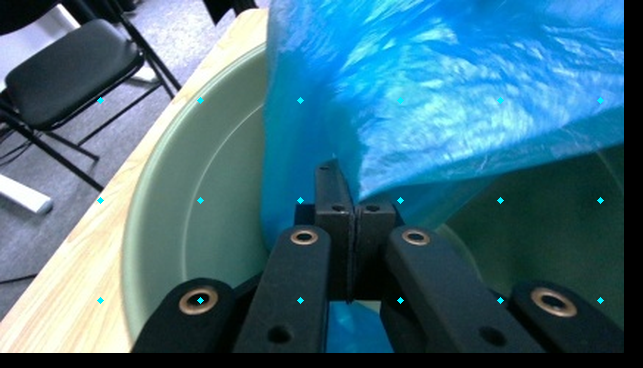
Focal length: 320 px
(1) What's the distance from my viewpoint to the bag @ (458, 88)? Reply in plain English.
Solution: The camera is 93 millimeters from the bag @ (458, 88).
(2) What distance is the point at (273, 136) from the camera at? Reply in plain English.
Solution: The depth is 143 millimeters.
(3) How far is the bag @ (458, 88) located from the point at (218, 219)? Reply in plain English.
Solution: Looks like 142 millimeters.
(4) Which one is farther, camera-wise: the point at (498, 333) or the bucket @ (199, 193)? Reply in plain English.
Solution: The bucket @ (199, 193) is more distant.
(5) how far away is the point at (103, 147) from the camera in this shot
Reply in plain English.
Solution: That's 1398 millimeters.
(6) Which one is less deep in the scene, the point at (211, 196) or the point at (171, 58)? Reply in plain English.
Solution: Pretty sure it's the point at (211, 196).
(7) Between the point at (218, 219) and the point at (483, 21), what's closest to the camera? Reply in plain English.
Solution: Pretty sure it's the point at (483, 21).
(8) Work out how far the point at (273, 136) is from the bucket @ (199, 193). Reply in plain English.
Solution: It's about 61 millimeters.
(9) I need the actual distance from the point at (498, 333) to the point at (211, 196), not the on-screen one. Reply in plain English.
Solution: Around 160 millimeters, point to point.
